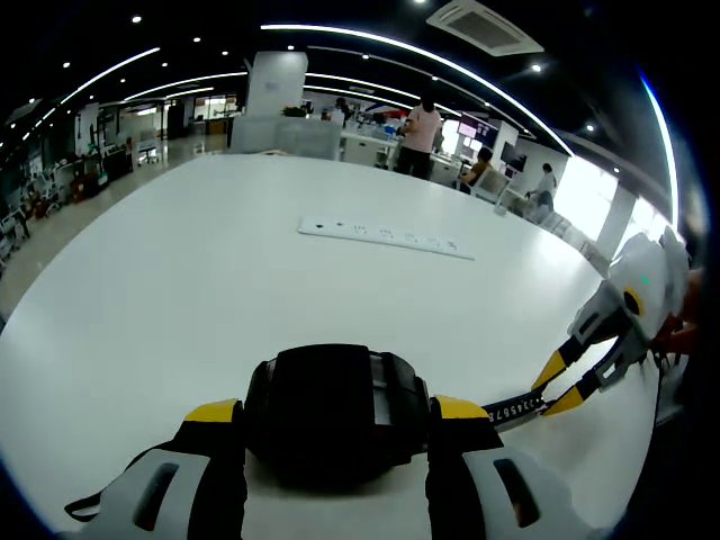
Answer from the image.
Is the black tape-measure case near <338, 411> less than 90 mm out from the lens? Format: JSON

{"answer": true}

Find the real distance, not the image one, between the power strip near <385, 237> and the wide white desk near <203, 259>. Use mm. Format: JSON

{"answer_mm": 254}

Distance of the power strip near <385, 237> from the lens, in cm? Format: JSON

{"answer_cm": 35.3}

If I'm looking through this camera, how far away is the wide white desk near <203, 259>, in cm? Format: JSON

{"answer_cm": 23.6}

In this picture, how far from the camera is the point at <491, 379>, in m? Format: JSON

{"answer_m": 0.182}

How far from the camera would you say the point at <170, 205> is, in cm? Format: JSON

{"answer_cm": 32.9}

